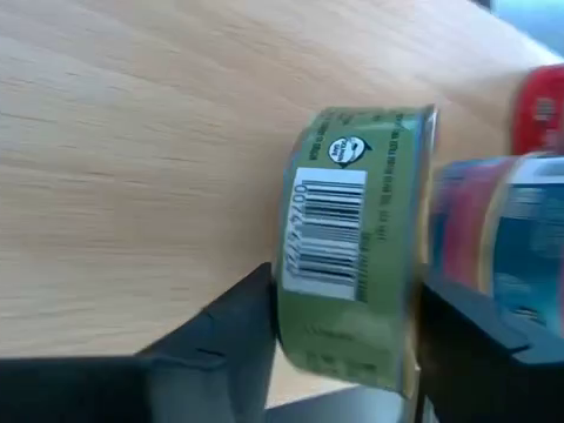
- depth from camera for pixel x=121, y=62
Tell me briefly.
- 111 millimeters or so.
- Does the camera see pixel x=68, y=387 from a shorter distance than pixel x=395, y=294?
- yes
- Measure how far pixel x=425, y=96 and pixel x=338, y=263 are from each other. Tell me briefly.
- Roughly 133 millimeters in a straight line.
